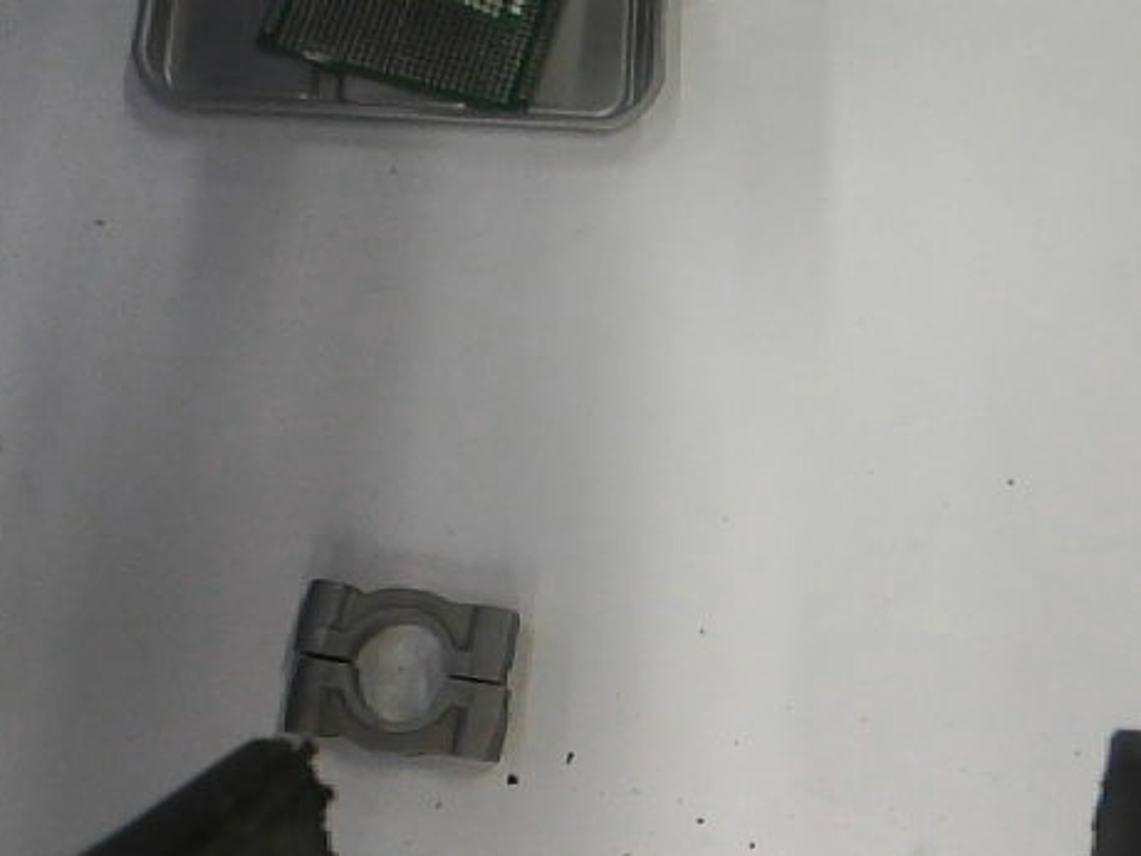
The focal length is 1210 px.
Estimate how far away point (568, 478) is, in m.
0.322
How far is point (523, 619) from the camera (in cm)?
31.3
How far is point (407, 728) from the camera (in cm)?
29.4
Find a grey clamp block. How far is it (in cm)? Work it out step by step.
Location: (461, 723)
Endpoints: (295, 656), (506, 686)
Size in the image = sqrt((506 - 295)^2 + (686 - 656)^2) = 213 px
True size: about 5.2 cm
Depth = focal length * true size / size in the image = 1210 * 5.2 / 213 = 29.5 cm
